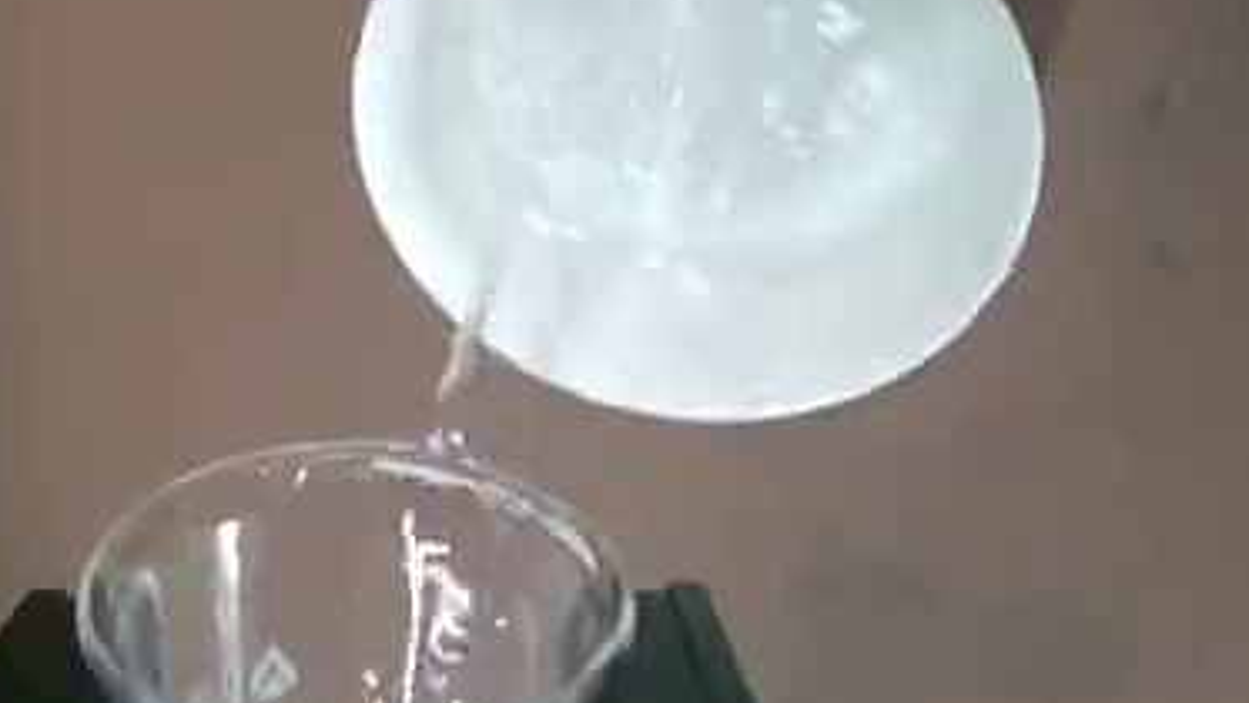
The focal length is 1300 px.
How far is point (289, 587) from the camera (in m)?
0.16
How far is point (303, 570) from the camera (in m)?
0.16
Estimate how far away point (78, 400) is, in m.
0.39
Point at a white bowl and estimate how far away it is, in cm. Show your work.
Position in the image: (711, 118)
Edges: (361, 164), (1032, 80)
Size in the image = √((1032 − 361)² + (164 − 80)²) = 676 px
Real size ≈ 11.7 cm
Distance from the camera = focal length × real size / size in the image = 1300 × 11.7 / 676 = 22.5 cm
